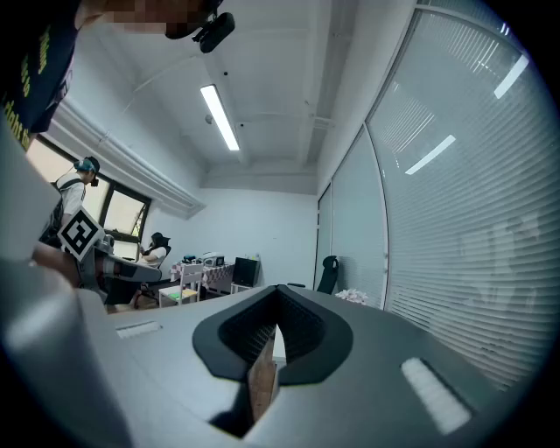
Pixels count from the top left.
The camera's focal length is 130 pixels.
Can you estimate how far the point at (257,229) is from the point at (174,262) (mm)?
~2331 mm
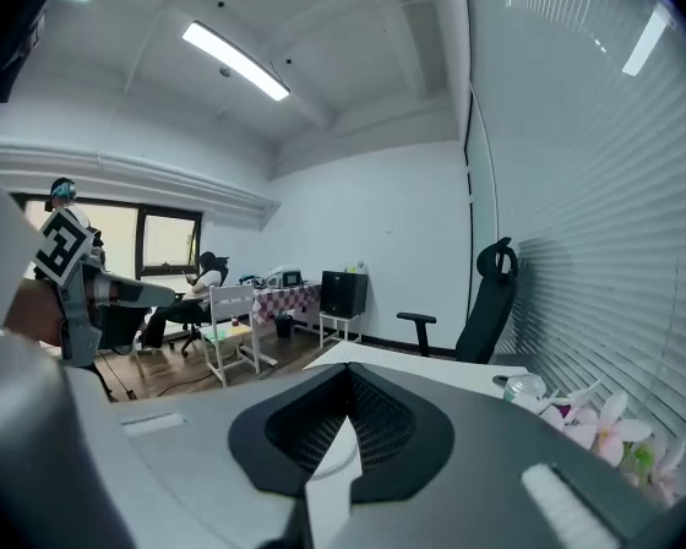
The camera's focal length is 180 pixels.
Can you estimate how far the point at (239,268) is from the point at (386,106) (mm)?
~3545 mm
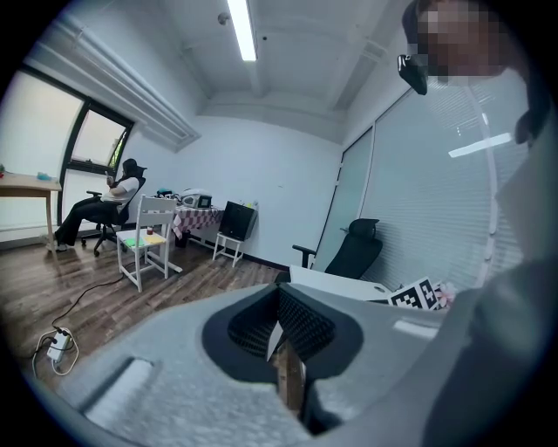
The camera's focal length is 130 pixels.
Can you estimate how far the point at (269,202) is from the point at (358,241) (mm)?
~1588 mm
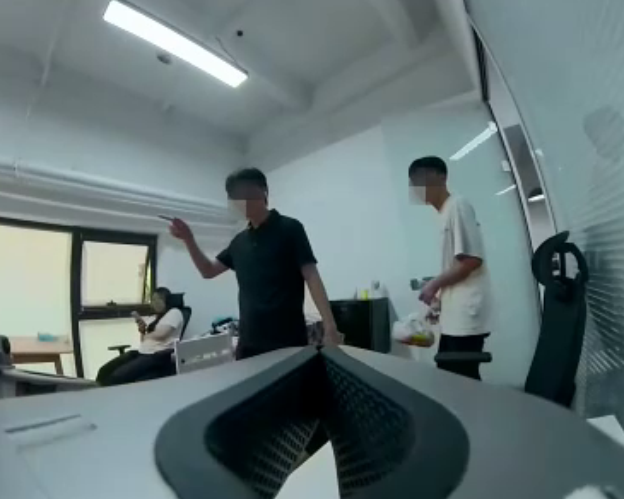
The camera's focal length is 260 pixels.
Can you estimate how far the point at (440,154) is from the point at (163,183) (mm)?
~3047 mm
